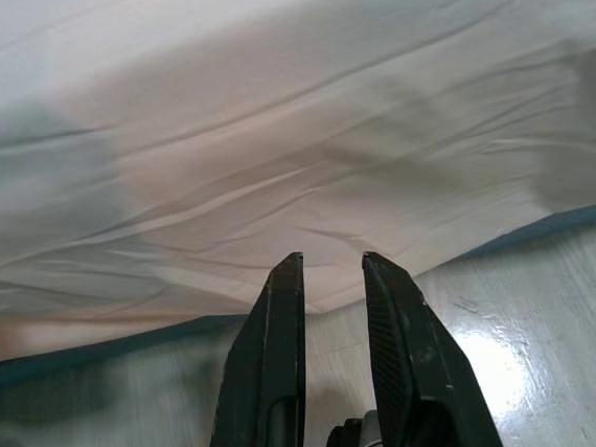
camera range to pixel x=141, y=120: 110 millimetres
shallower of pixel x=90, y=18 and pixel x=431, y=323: pixel x=431, y=323
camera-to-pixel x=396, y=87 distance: 118 millimetres
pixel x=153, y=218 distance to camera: 137 millimetres
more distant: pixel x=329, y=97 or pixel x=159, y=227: pixel x=159, y=227
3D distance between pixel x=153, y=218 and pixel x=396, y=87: 86 millimetres
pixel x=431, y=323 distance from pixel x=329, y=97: 68 millimetres
